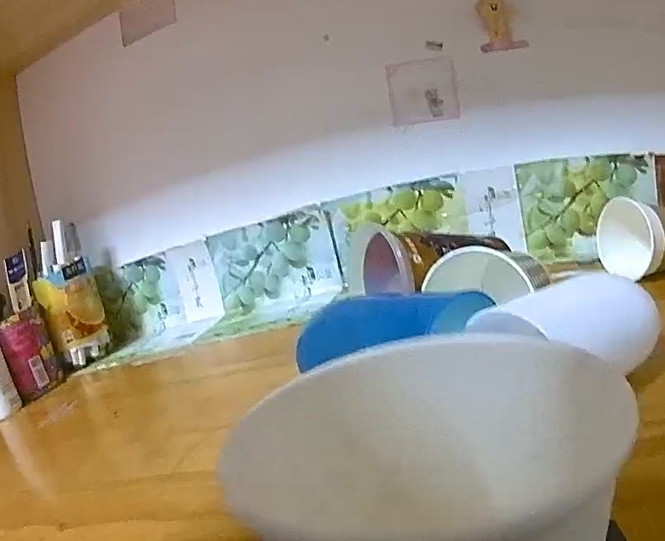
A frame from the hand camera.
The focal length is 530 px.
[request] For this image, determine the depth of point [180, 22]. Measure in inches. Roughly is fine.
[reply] ~23in
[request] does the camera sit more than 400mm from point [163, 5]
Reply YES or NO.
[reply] YES
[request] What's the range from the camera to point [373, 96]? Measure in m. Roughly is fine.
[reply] ~0.56m
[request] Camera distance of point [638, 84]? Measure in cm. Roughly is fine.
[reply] ~48cm
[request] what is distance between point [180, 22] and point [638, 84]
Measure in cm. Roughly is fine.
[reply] ~53cm
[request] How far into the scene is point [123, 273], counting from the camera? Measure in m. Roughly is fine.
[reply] ~0.68m
